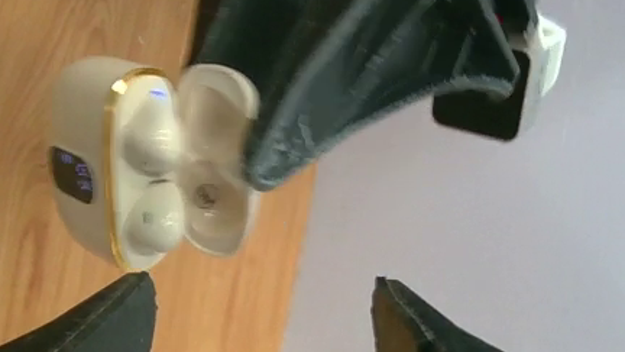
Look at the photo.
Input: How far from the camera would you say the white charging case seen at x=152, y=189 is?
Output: Around 6.1 in.
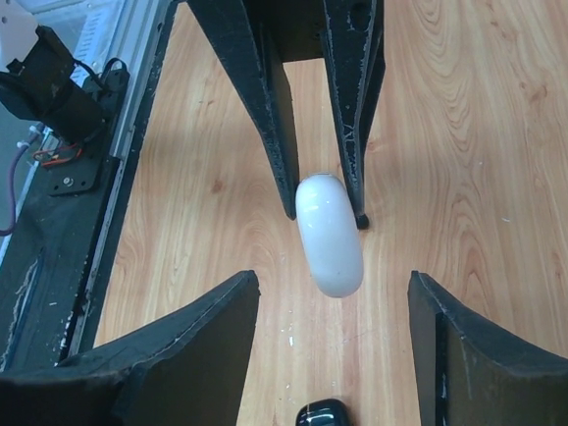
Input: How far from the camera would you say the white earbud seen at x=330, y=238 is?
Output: Around 6.4 in.
